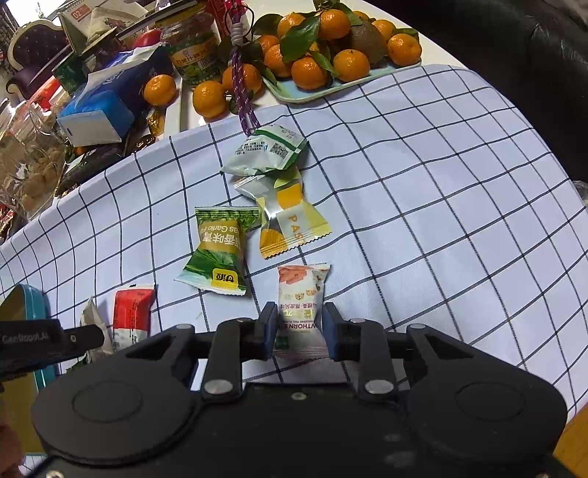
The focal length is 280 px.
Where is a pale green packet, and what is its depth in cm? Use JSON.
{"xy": [266, 155], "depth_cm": 19.7}
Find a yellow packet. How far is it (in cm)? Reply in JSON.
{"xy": [290, 228], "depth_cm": 19.6}
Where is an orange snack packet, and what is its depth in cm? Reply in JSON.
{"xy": [301, 293], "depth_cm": 16.9}
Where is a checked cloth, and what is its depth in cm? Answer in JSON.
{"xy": [422, 206], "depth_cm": 19.4}
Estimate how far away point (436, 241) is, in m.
0.182
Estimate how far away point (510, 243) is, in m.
0.169
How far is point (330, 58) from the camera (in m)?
0.240
